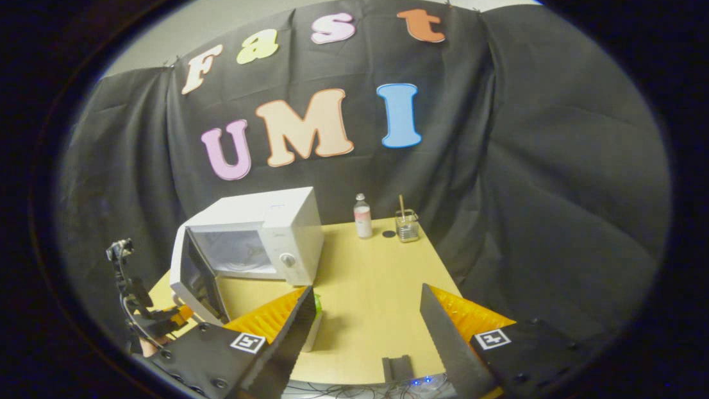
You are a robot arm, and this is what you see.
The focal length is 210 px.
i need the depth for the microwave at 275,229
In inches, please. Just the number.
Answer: 18.9
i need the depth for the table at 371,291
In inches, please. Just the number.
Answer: 20.5
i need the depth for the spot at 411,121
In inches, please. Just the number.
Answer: 28.8
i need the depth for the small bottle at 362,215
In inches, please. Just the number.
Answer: 30.1
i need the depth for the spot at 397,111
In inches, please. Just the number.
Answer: 28.2
